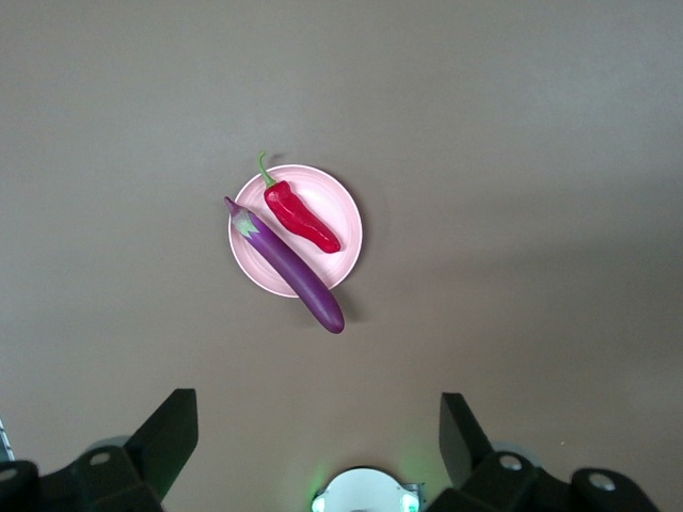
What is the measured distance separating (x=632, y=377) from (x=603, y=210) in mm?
278

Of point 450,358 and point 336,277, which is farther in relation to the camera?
point 450,358

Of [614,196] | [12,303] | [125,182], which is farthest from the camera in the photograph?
[12,303]

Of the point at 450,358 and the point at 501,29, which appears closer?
the point at 501,29

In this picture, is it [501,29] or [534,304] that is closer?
[501,29]

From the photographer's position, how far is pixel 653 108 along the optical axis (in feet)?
1.83

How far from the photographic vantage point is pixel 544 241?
0.61 m

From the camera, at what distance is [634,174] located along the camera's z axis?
0.58 m

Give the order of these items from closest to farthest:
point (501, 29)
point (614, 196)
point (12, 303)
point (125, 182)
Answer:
1. point (501, 29)
2. point (614, 196)
3. point (125, 182)
4. point (12, 303)

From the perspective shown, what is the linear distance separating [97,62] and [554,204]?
69.1cm

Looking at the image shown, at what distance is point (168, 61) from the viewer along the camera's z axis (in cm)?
58.3

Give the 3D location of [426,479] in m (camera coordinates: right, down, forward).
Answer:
(0.143, 0.386, 0.724)

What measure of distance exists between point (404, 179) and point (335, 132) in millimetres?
121

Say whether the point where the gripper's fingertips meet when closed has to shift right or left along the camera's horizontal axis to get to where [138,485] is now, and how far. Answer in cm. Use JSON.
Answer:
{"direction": "left", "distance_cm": 3.4}

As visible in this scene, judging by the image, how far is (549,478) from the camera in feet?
0.35

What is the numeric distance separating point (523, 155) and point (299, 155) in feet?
1.05

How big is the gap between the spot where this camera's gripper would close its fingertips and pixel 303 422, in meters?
0.59

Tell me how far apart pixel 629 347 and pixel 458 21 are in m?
0.55

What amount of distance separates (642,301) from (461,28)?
0.48 metres

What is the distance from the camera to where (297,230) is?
1.947ft

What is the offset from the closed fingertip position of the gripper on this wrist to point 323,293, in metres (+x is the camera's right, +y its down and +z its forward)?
(-0.020, -0.015, 0.426)

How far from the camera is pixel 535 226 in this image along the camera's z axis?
60.8 centimetres

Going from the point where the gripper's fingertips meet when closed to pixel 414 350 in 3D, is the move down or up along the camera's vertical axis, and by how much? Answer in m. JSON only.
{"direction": "down", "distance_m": 0.083}

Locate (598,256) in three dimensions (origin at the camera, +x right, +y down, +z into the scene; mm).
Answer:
(378, -6, 612)

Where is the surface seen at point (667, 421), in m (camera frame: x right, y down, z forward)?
(0.526, 0.263, 0.669)

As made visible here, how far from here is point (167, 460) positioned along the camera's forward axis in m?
0.13

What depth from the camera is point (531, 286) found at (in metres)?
0.63
